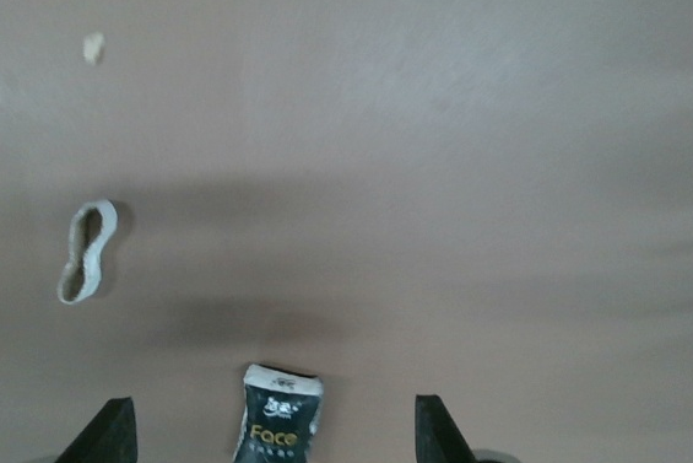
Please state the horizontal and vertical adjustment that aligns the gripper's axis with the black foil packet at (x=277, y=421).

The sideways and vertical offset from the gripper's axis to the black foil packet at (x=277, y=421) is 0.8 centimeters to the left and 8.7 centimeters down.

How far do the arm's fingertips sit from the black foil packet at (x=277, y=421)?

About 17.4 centimeters from the black foil packet at (x=277, y=421).

